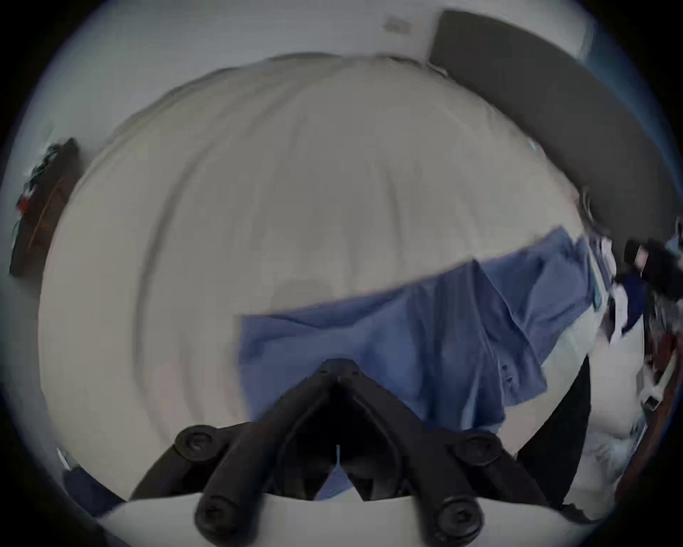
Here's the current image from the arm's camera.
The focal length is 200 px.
[request] What is the direct line distance between the spot at [322, 243] and the spot at [470, 177] (centimetres)? Round it. Leave out the unit.
[reply] 25
[request] The spot at [272, 109] is how far from the camera (centimetres)? Round it. Leave out the unit.
[reply] 28
[request] What is the depth value of the spot at [195, 331] (centimetres)? Round it. Leave out the unit.
[reply] 15
[request] Looking at this photo, what's the depth of the spot at [460, 132] (centimetres)? Round it. Leave out the unit.
[reply] 30
[request] Of the two, the spot at [330, 204] and the spot at [470, 177], which one is farther back?
[reply] spot at [470, 177]
[request] Roughly how far is the spot at [460, 132] from the spot at [195, 331] in the actual scene (centimetres)? Round it. Leave out the unit.
[reply] 53
[request] I need to know if the spot at [192, 287] is closer than 38 cm to the camera.
[reply] yep
